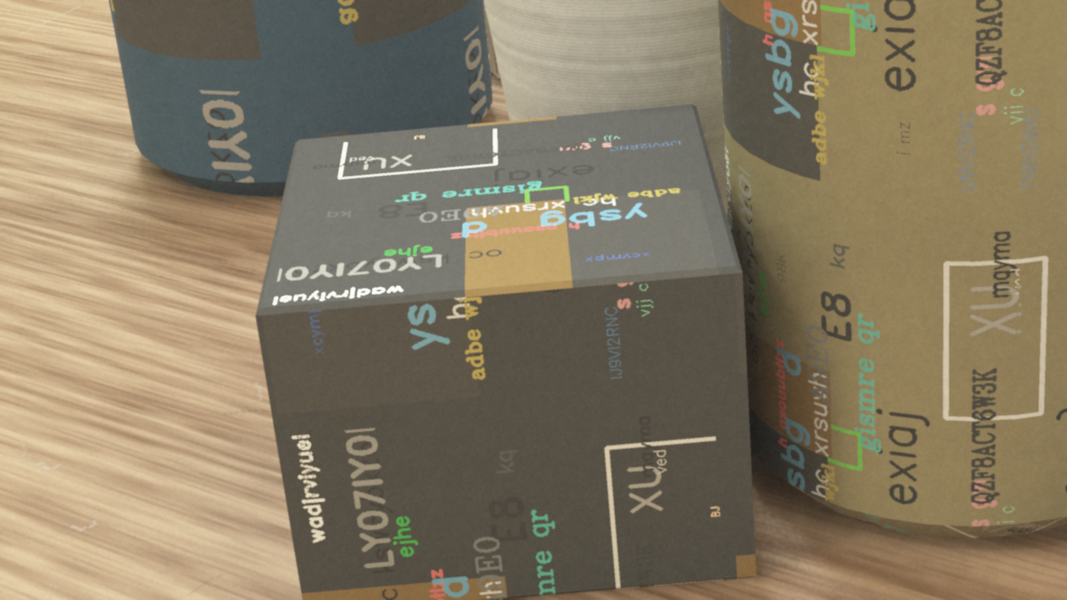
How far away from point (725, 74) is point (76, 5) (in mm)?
353

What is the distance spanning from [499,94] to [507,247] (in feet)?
0.708

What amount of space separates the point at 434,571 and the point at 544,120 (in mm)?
82

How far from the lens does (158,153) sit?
459 mm

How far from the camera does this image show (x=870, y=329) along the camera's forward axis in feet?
0.947

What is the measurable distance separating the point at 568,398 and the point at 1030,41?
81mm

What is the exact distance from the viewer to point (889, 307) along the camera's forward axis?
0.285m

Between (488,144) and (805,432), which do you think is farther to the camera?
(488,144)

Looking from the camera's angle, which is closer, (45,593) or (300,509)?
(300,509)

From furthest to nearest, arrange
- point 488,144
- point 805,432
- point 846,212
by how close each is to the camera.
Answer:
point 488,144, point 805,432, point 846,212

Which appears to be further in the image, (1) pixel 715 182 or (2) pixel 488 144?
(2) pixel 488 144

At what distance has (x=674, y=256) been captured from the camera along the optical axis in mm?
283

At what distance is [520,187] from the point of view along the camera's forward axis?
1.018 ft

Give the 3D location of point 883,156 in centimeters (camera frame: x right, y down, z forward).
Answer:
(4.8, -2.0, 27.6)

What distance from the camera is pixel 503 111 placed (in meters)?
0.491

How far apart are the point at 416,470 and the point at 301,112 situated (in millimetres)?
165

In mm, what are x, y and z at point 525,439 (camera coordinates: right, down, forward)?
(-1, 20, 289)

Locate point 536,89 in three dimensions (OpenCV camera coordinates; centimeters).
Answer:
(0.1, -3.9, 36.6)

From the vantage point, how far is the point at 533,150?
1.063ft

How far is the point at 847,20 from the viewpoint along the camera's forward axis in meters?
0.270

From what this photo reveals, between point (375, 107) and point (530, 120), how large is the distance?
0.368 ft

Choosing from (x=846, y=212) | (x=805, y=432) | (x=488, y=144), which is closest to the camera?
(x=846, y=212)

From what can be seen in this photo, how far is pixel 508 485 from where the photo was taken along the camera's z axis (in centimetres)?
29.2
